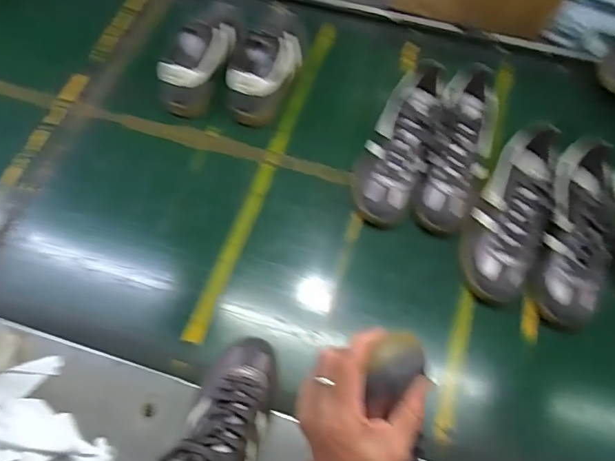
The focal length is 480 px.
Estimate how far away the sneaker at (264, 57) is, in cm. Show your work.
Edges: (292, 12), (236, 120)
Physical size parallel to the image plane ≈ 21.7 cm
Size in pixels = √((292 - 236)² + (120 - 12)²) = 122 px
Depth = focal length × physical size / size in pixels = 480 × 21.7 / 122 = 85.4 cm
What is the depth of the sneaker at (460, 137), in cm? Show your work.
Edges: (484, 64), (436, 234)
Physical size parallel to the image plane ≈ 28.0 cm
Size in pixels = √((484 - 436)² + (234 - 64)²) = 177 px
Depth = focal length × physical size / size in pixels = 480 × 28.0 / 177 = 75.9 cm
